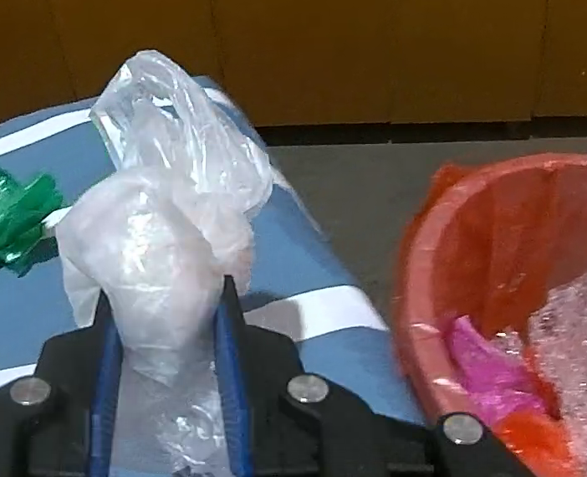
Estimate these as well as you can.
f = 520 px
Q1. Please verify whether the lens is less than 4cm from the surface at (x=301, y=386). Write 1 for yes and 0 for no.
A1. 0

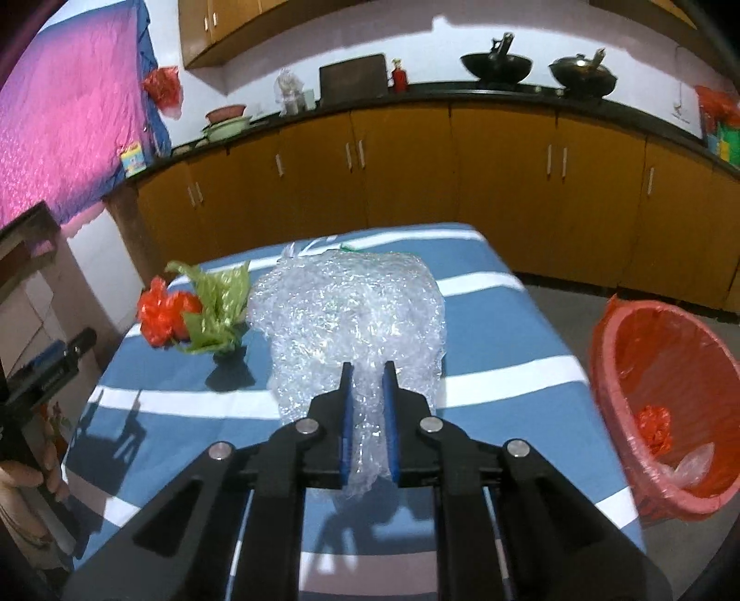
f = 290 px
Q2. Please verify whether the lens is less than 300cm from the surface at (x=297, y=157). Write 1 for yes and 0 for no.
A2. 1

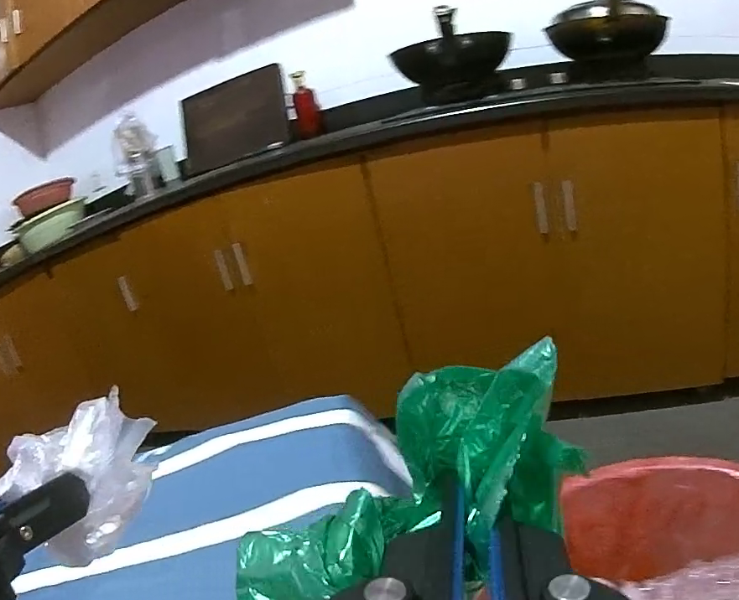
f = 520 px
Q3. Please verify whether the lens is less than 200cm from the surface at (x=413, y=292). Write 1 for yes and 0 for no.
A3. 1

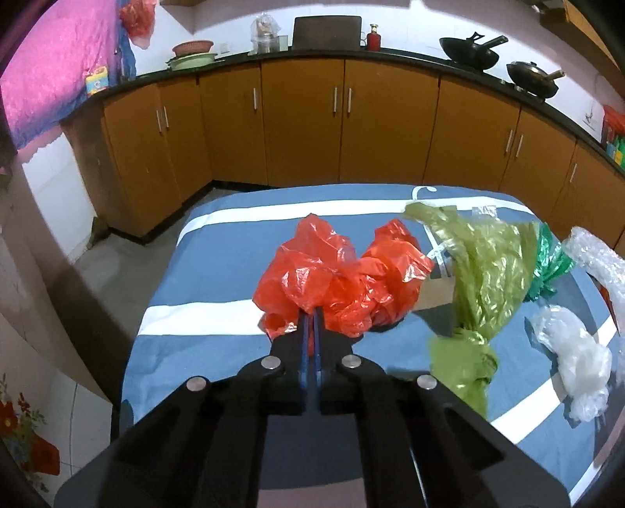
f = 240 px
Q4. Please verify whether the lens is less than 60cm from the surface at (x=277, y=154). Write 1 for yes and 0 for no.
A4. 0

